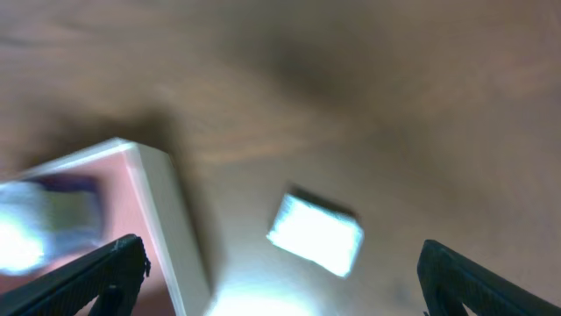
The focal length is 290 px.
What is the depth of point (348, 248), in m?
0.335
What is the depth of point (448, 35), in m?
0.364
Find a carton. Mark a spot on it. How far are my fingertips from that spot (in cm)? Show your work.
Where the fingertips would meet: at (277, 261), depth ≈ 9.5 cm
Carton: at (316, 232), depth ≈ 33.7 cm
Ahead = object depth − fingertip depth = 33.7 − 9.5 = 24.2 cm
Right of the fingertips ≈ 4.5 cm
Down from the fingertips ≈ 5.4 cm
Straight-line distance = √(ahead² + right² + down²) = √(24.2² + 4.5² + 5.4²) = 25.2 cm
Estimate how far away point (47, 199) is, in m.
0.267
